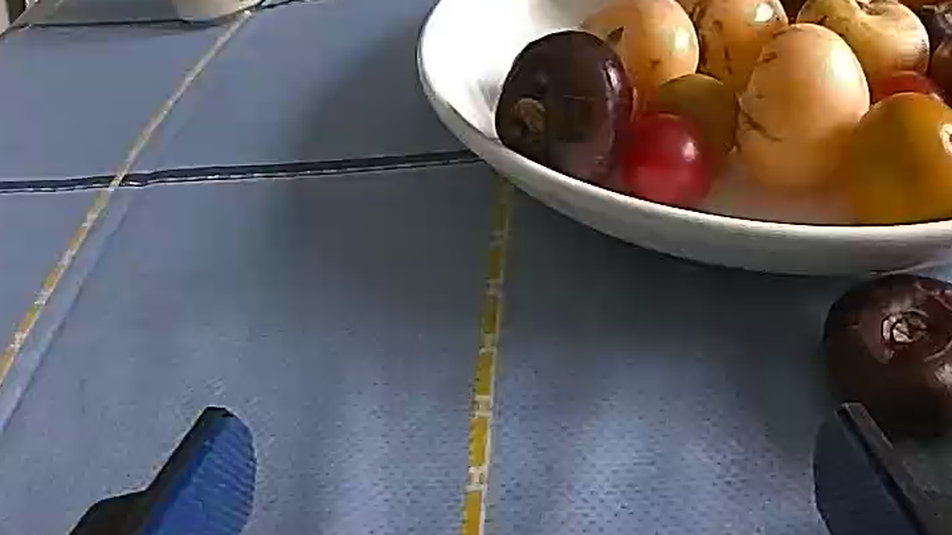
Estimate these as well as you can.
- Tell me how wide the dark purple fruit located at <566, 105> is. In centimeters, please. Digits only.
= 3.4
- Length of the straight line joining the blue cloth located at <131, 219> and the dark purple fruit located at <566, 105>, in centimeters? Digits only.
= 17.2
